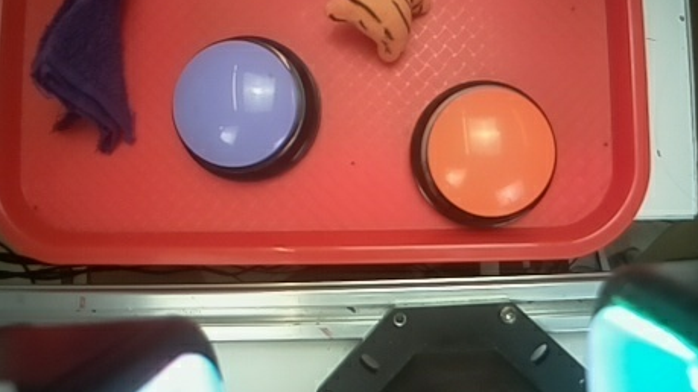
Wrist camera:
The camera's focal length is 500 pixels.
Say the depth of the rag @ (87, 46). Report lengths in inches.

~11 inches

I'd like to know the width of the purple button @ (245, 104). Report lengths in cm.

~7 centimeters

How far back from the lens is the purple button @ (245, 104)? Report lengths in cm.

~27 centimeters

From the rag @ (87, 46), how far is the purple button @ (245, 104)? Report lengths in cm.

~10 centimeters

